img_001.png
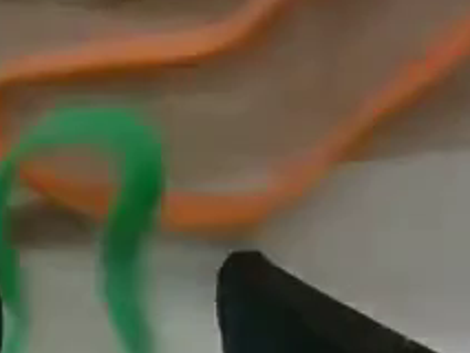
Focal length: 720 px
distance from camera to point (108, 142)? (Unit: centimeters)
10.5 centimeters
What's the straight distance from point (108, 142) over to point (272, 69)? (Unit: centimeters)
2.5 centimeters
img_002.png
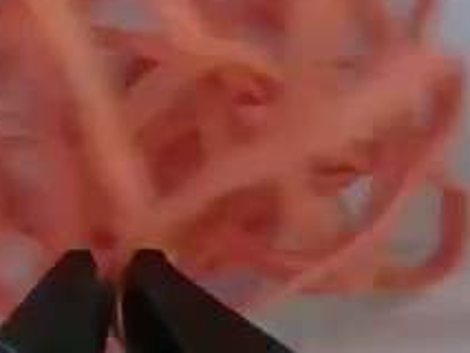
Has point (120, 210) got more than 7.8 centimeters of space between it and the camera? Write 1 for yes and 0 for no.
1
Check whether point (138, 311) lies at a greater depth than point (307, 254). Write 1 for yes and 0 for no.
0
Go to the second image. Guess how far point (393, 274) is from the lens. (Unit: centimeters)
16.6 centimeters
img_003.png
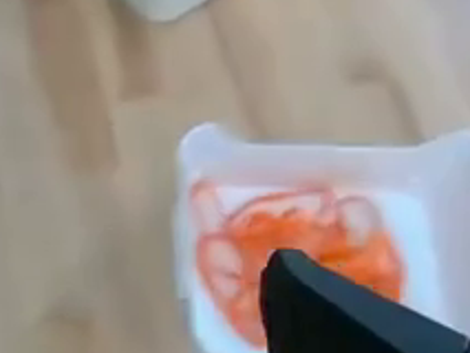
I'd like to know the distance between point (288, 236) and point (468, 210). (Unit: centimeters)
11.0 centimeters
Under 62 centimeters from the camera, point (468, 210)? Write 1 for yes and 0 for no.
1
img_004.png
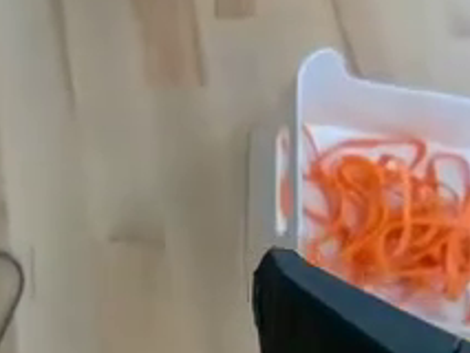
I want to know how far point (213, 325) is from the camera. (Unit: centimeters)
41.0 centimeters
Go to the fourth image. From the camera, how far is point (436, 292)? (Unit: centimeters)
44.9 centimeters
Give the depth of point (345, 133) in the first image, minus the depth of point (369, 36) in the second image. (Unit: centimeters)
-3.6 centimeters
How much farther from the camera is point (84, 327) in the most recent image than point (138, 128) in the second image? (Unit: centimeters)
25.9 centimeters
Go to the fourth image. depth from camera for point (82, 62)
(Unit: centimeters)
43.1 centimeters
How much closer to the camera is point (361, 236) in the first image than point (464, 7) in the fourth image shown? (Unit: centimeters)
43.8 centimeters
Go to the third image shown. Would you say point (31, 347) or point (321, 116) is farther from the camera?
Point (321, 116)
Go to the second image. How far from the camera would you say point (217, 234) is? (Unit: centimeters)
13.5 centimeters
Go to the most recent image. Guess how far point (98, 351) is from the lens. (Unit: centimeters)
38.0 centimeters
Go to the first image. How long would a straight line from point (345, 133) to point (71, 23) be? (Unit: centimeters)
4.1 centimeters
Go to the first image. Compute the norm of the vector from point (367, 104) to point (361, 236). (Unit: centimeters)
2.1 centimeters
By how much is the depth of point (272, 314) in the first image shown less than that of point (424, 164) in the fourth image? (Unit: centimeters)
40.0 centimeters
